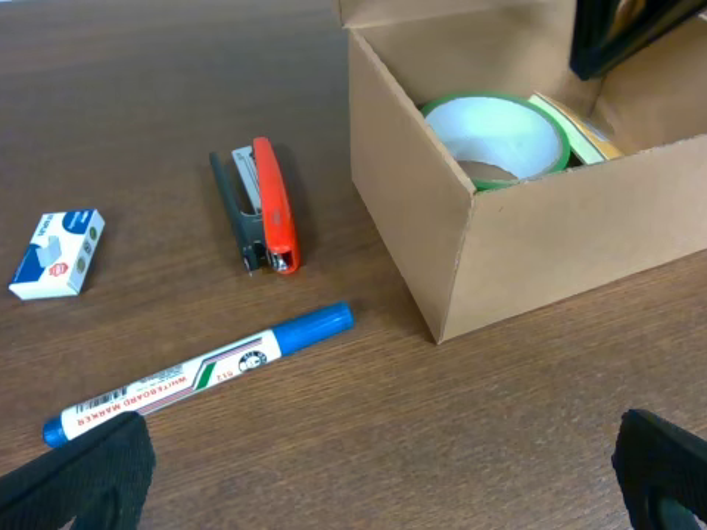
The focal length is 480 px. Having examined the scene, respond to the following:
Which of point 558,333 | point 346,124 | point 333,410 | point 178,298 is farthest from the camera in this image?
point 346,124

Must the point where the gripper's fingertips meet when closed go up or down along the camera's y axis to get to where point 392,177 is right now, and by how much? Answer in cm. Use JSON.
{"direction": "up", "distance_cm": 7.7}

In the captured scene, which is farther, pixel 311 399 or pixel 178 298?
pixel 178 298

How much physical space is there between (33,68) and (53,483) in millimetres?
454

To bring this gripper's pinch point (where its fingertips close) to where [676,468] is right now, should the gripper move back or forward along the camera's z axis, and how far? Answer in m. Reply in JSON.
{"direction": "back", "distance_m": 0.022}

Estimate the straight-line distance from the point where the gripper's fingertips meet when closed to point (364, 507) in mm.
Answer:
119

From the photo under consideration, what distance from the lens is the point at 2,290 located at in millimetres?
269

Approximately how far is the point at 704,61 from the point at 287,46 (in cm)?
32.4

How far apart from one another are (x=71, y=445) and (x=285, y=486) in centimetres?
13.7

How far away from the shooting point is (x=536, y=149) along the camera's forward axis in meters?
0.262

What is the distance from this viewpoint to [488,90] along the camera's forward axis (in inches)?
11.64

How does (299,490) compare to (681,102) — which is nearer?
(299,490)

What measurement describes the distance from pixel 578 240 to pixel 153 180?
262 mm

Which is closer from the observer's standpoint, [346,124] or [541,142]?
[541,142]

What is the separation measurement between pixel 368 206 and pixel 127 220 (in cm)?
14.7

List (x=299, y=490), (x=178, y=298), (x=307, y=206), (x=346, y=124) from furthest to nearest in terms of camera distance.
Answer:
(x=346, y=124) → (x=307, y=206) → (x=178, y=298) → (x=299, y=490)

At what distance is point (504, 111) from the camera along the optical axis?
10.36 inches

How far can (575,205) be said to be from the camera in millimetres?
182

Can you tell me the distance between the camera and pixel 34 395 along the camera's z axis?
0.757ft

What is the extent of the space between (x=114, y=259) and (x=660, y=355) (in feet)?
0.982

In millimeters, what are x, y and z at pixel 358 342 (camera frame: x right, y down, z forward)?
(3, 39, 242)

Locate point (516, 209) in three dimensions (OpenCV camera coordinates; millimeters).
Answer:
(60, -20, 172)

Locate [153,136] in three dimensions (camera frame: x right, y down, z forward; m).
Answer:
(-0.142, -0.092, 0.353)

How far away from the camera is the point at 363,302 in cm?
25.7

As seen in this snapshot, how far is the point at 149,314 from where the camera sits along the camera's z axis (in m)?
0.256

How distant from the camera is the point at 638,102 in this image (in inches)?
11.79

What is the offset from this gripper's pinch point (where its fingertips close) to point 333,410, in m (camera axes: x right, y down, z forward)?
(-0.015, 0.032, 0.125)
